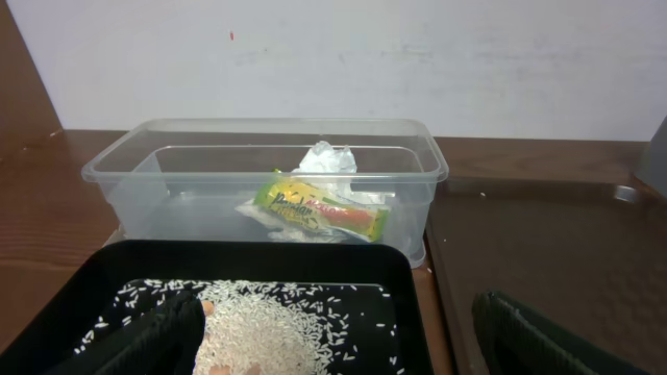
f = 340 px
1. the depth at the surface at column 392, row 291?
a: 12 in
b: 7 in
a: 12 in
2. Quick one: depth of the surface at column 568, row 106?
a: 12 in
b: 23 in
b: 23 in
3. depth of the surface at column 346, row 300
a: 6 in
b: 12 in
b: 12 in
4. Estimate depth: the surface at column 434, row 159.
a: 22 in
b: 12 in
b: 12 in
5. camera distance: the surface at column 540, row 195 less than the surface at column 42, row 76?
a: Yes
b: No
a: Yes
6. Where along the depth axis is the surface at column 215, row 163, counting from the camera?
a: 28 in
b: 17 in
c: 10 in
b: 17 in
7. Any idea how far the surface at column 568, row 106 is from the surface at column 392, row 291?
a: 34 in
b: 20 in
b: 20 in
